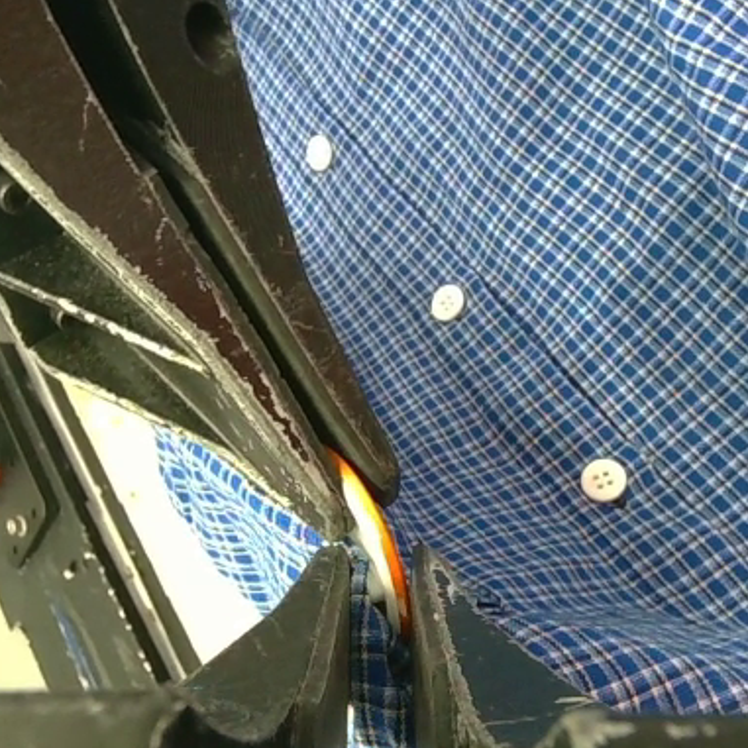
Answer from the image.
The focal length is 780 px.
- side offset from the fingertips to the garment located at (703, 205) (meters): 0.087 to the right
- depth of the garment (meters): 0.210
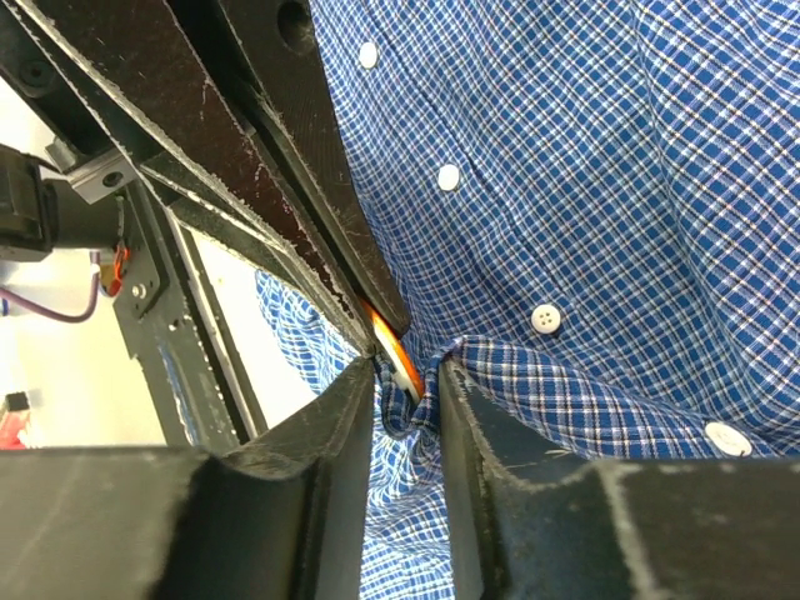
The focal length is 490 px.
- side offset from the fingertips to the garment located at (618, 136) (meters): 0.085 to the right
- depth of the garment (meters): 0.196
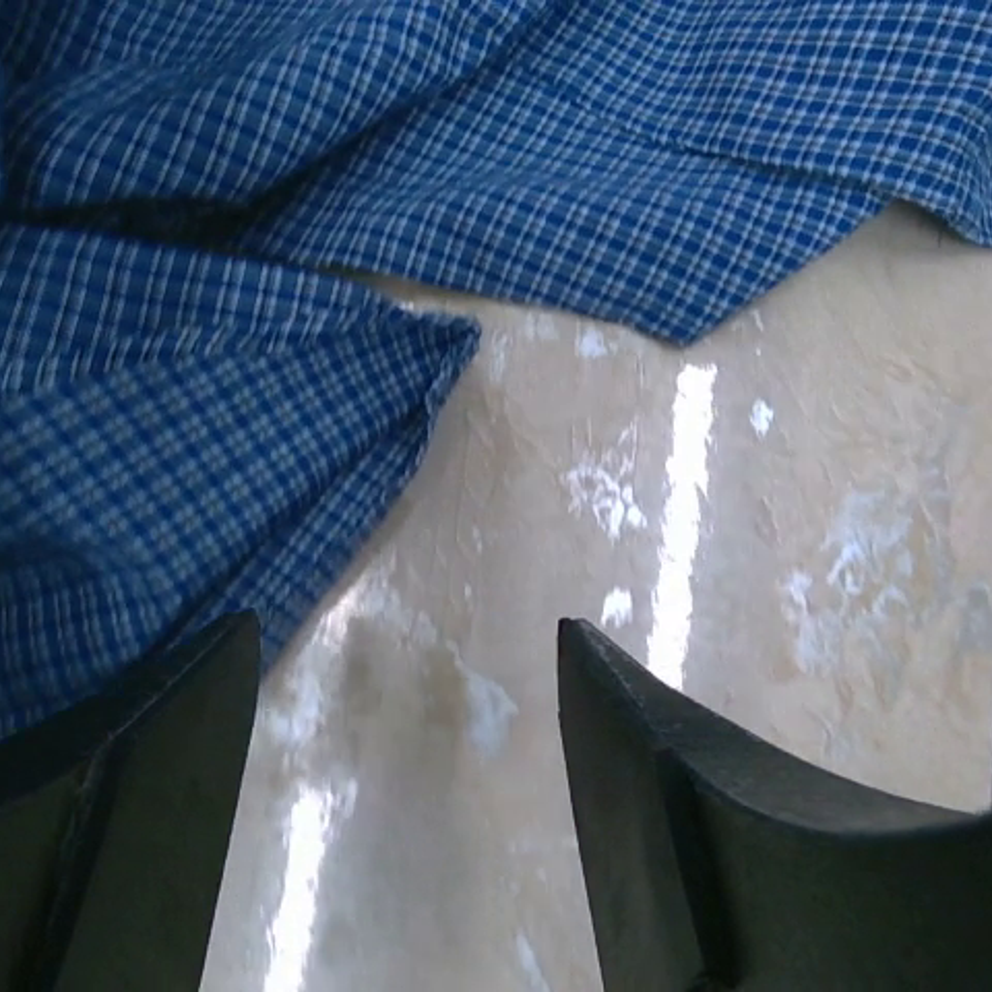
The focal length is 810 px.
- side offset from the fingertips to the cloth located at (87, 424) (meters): 0.075 to the left
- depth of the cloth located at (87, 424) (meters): 0.184
